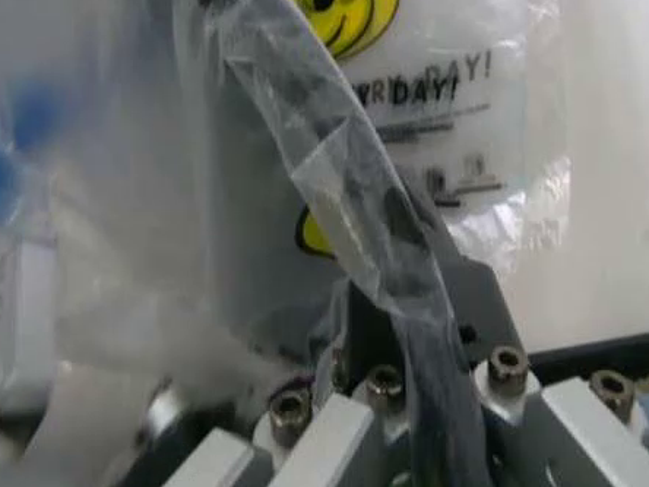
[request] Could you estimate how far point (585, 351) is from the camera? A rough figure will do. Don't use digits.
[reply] fifty-three centimetres
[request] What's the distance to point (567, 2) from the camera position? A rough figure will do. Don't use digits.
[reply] thirty-eight centimetres
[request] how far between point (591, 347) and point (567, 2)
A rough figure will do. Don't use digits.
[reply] thirty centimetres
